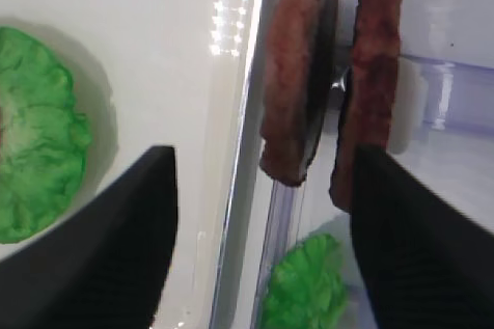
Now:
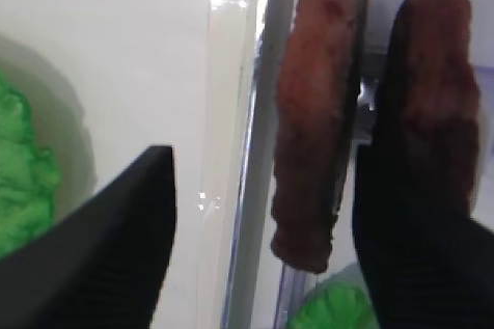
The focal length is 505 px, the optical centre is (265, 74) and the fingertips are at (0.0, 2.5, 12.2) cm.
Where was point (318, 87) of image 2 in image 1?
[294, 36]
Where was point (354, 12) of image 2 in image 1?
out of view
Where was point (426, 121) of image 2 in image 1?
[364, 57]
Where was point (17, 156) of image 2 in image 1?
[58, 120]
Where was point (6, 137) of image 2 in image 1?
[51, 104]
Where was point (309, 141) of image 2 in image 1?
[288, 70]
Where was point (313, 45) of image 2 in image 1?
[291, 10]
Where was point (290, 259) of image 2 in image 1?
[273, 173]
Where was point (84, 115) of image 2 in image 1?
[112, 94]
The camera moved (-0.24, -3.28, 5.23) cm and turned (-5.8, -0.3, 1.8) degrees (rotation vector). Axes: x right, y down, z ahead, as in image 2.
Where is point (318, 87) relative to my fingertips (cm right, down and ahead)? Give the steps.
Same point in image 1: (294, 36)
Lens distortion: small
Corrected for the turn = (294, 36) rotated by (5.8, 0.3, -1.8) degrees = (295, -17)
Shift in y = -17 − 87 = -104 px
Pixels from centre = -17 − 74 = -91 px
Depth = (focal length × move down − pixels from centre × move ahead) / shift = (505 × (-3.28) − (-91) × 5.23) / (-104) = (-1656.4 − (-475.93)) / (-104) = -1180.47 / (-104) = 11.4 cm
Right of the camera = (x − centre x) × depth / focal length = (318 − 265) × 11.4 / 505 = 1.2 cm
Down from the camera = (y − centre y) × depth / focal length = (87 − 74) × 11.4 / 505 = 0.3 cm
From the fingertips = (right, down, depth) − fingertips = (1.2, 0.3, 11.4) − (0.0, 2.5, 12.2) = (1.2, -2.2, -0.8) cm
Is that point where the fingertips would close? no
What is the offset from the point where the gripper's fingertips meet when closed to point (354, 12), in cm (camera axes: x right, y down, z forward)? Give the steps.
Same point in image 1: out of view, so can't triangulate
Depth ≈ 12.3 cm
Right of the camera = (x − centre x) × depth / focal length = (354 − 265) × 12.3 / 505 = 2.2 cm
Down from the camera = (y − centre y) × depth / focal length = (12 − 74) × 12.3 / 505 = -1.5 cm
From the fingertips = (right, down, depth) − fingertips = (2.2, -1.5, 12.3) − (0.0, 2.5, 12.2) = (2.2, -4.0, 0.1) cm
Is that point where the fingertips would close? no
